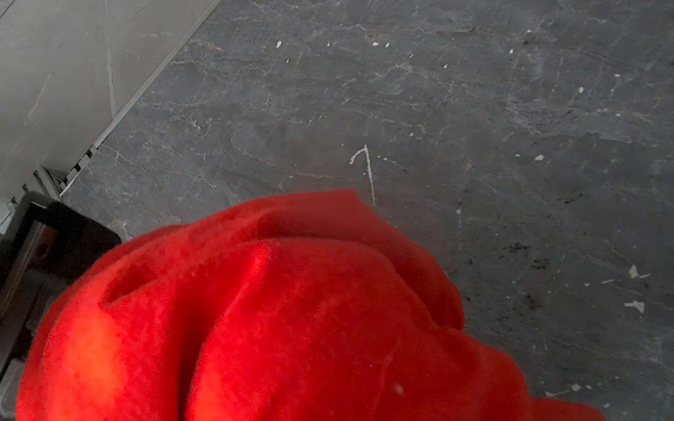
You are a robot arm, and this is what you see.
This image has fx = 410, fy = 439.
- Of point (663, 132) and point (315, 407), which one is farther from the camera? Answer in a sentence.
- Comparing point (315, 407) with point (663, 132), the object at greater depth is point (663, 132).
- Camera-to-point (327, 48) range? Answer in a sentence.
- The z-distance from the camera to point (327, 48) is 21.2 inches.
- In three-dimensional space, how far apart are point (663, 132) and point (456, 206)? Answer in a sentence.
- From point (663, 132) to point (456, 206) it is 6.1 inches.
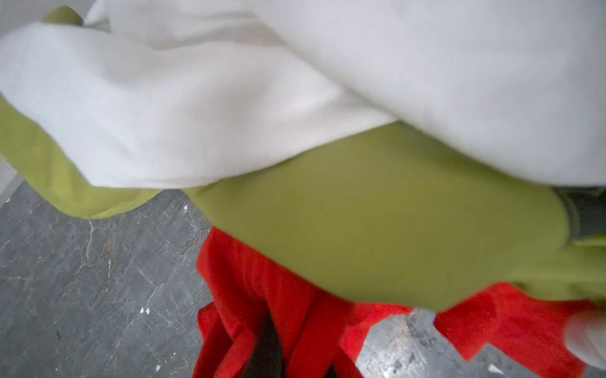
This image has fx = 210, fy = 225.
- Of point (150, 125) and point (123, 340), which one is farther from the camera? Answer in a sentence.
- Comparing point (123, 340) with point (150, 125), the object at greater depth is point (123, 340).
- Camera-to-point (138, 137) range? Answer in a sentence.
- The z-distance from the camera to point (138, 137) is 3.2 inches.
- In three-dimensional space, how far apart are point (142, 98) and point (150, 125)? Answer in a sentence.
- From point (142, 98) to point (150, 125) it is 0.4 inches.
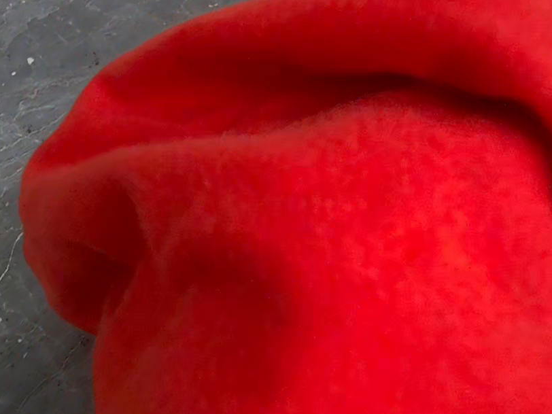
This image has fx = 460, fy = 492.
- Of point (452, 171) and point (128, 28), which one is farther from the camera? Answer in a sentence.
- Comparing point (128, 28) with point (452, 171), the object at greater depth is point (128, 28).
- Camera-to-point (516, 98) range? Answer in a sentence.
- The z-distance from the camera to point (516, 98) is 2.6 inches.
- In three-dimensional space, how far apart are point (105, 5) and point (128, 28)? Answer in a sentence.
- From point (105, 5) to point (128, 28) it is 1.2 inches.
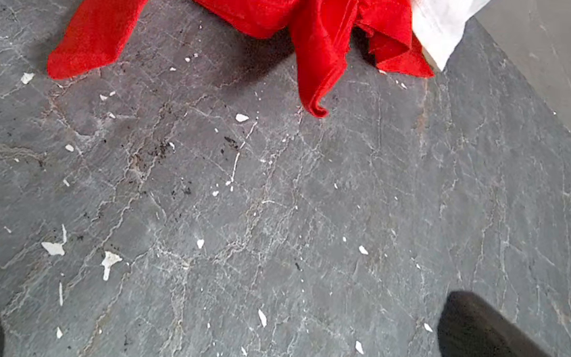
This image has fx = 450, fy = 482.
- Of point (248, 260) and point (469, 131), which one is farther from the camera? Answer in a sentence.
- Comparing point (469, 131) with point (248, 260), the object at greater depth is point (469, 131).
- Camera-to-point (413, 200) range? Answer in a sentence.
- The z-distance from the camera to point (413, 200) is 13.3 inches.
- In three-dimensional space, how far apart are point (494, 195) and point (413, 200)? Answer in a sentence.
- From point (494, 195) to point (413, 200) it is 4.0 inches.
